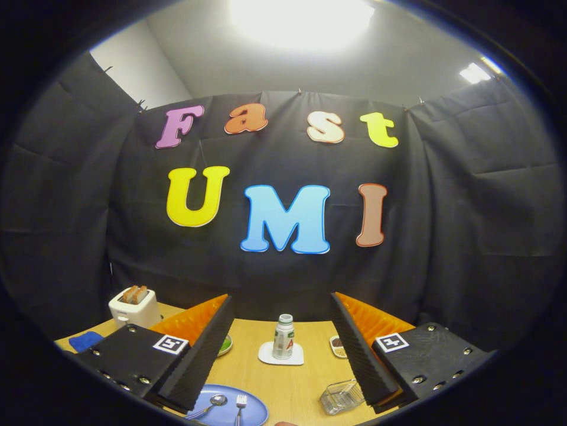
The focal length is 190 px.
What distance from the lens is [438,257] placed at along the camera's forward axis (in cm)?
72.6

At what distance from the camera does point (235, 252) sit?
0.763 metres

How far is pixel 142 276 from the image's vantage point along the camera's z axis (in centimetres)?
72.0

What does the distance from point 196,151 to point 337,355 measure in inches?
44.72

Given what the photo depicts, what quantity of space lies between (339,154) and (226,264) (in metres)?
0.785

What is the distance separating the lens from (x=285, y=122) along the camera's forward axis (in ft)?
3.034

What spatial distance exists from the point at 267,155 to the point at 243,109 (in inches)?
15.67

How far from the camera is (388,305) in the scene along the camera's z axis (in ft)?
2.388

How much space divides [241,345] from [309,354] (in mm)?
222

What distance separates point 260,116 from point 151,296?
3.532 feet

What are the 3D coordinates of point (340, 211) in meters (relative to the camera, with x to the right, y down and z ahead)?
(0.248, -0.009, 0.820)

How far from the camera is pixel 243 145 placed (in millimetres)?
880

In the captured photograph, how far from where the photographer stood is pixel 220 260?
0.754m

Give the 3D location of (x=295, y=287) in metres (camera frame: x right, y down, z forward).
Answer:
(0.047, 0.345, 0.734)

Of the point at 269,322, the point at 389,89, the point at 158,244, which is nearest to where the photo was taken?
the point at 269,322

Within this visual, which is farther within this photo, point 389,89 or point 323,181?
point 389,89

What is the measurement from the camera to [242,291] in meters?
0.726

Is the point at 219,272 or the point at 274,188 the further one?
the point at 274,188

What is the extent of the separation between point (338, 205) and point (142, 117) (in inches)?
54.38

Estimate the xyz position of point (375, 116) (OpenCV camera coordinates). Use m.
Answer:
(0.580, -0.703, 0.981)

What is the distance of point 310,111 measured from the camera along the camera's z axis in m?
0.964

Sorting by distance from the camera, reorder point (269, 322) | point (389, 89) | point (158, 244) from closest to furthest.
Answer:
point (269, 322) → point (158, 244) → point (389, 89)

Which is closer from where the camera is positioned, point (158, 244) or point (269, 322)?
point (269, 322)
